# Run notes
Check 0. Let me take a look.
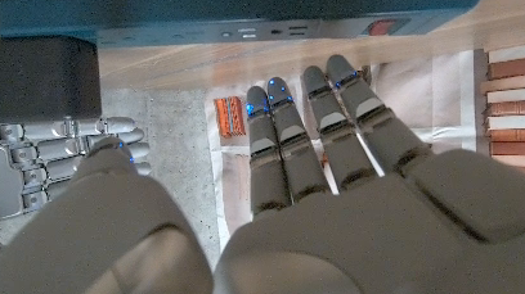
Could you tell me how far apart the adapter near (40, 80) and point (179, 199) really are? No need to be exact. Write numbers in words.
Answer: Seventy-nine centimetres.
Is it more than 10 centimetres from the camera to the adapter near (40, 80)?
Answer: Yes.
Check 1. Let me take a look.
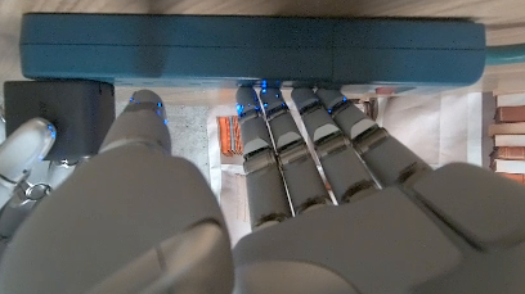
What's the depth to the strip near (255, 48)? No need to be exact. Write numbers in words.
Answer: Fourteen centimetres.
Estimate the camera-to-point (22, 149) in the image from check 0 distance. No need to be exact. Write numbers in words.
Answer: Twenty-seven centimetres.
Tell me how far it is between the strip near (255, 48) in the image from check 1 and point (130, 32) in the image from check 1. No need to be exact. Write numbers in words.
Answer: Seven centimetres.
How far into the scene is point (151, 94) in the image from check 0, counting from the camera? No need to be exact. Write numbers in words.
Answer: Eighty-five centimetres.
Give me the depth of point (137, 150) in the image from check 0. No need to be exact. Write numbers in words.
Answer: Thirty-two centimetres.
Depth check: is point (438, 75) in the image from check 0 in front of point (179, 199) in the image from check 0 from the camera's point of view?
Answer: Yes.
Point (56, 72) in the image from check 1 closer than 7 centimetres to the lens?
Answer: No.
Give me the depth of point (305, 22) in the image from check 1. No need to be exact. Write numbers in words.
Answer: Fourteen centimetres.
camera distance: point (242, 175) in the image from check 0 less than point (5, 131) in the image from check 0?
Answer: No.
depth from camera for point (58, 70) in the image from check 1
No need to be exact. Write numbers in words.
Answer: Sixteen centimetres.
